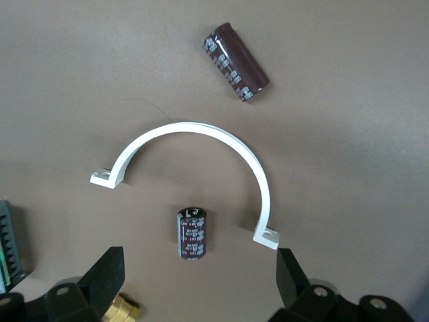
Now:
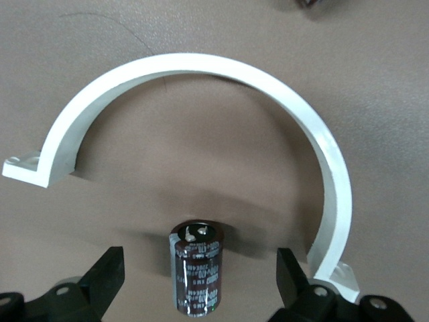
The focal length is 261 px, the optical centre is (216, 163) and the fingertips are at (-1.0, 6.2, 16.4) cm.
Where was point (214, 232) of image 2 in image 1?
[201, 213]
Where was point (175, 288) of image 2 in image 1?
[180, 243]
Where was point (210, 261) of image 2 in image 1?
[199, 227]
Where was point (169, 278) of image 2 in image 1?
[177, 240]
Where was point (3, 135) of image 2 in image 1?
[87, 161]
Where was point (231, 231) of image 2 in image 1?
[212, 214]
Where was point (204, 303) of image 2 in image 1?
[196, 252]
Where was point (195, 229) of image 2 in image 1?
[191, 212]
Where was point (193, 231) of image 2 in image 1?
[190, 212]
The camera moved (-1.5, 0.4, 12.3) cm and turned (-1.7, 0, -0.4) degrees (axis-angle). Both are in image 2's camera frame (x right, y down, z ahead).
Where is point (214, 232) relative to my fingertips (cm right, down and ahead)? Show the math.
Match in image 1: (201, 213)
Lens distortion: small
Without the rotation = (201, 213) rotated by (1.7, 0, 0.4) degrees = (201, 205)
Disparity in y = 205 - 232 = -27 px
Pixels from centre = 205 - 163 = 42 px
Depth = (focal length * move down - pixels from centre * move ahead) / disparity = (261 * 0.4 - 42 * 12.3) / (-27) = (104.4 - 516.6) / (-27) = -412.2 / (-27) = 15.3 cm
Right of the camera = (x - centre x) * depth / focal length = (214 - 216) * 15.3 / 261 = -0.1 cm
Down from the camera = (y - centre y) * depth / focal length = (232 - 163) * 15.3 / 261 = 4.0 cm
From the fingertips = (right, down, depth) - fingertips = (-0.1, 4.0, 15.3) - (-1.0, 6.2, 16.4) = (0.9, -2.2, -1.1) cm
Is that point where the fingertips would close? no
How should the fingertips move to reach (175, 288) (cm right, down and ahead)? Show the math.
Match in image 1: (180, 243)
Lens distortion: small
Without the rotation = (180, 243) rotated by (1.7, 0, 0.4) degrees = (180, 234)
Disparity in y = 234 - 288 = -54 px
Pixels from centre = 234 - 163 = 71 px
Depth = (focal length * move down - pixels from centre * move ahead) / disparity = (261 * 0.4 - 71 * 12.3) / (-54) = (104.4 - 873.3) / (-54) = -768.9 / (-54) = 14.2 cm
Right of the camera = (x - centre x) * depth / focal length = (175 - 216) * 14.2 / 261 = -2.2 cm
Down from the camera = (y - centre y) * depth / focal length = (288 - 163) * 14.2 / 261 = 6.8 cm
From the fingertips = (right, down, depth) - fingertips = (-2.2, 6.8, 14.2) - (-1.0, 6.2, 16.4) = (-1.2, 0.6, -2.2) cm
Is that point where the fingertips would close? yes
